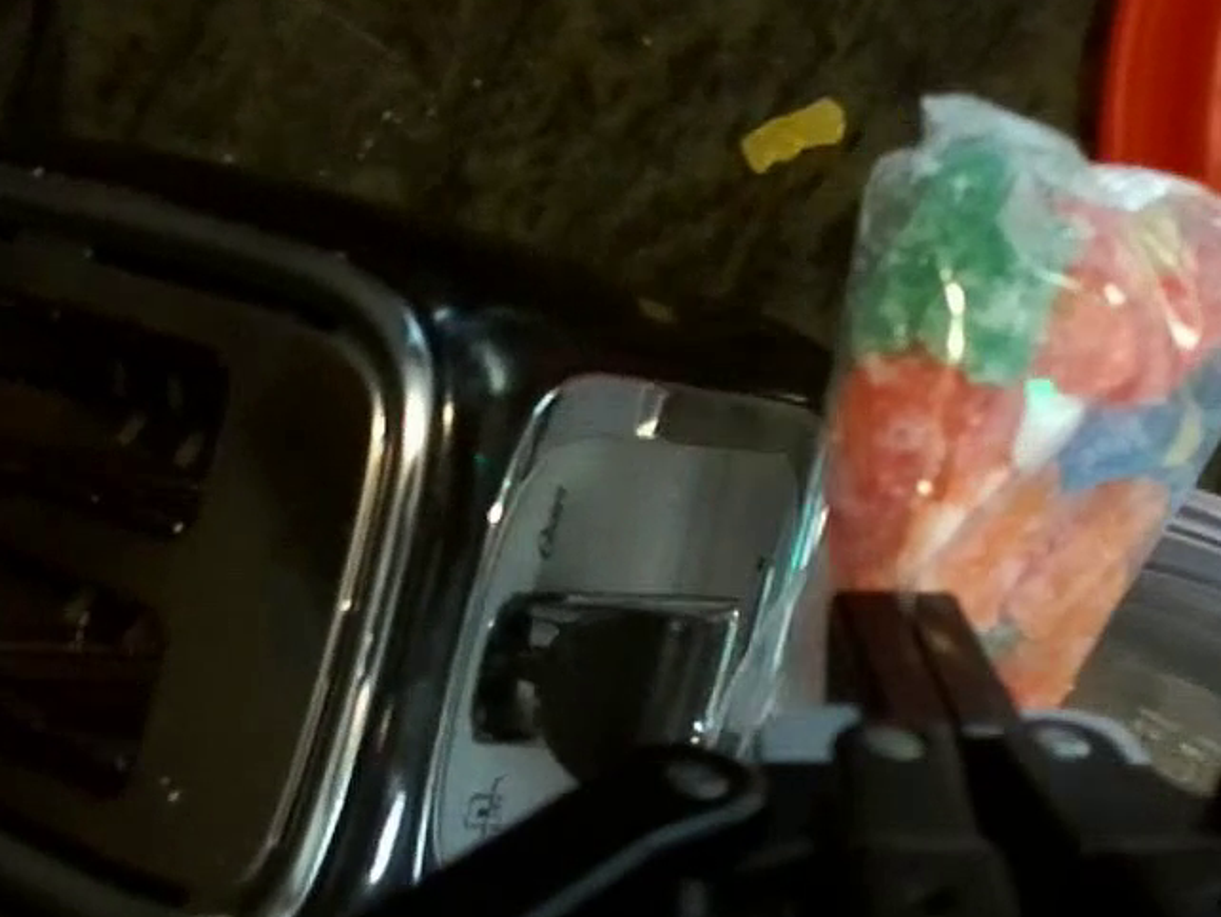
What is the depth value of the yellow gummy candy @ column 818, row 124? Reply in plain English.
The camera is 15.6in from the yellow gummy candy @ column 818, row 124.
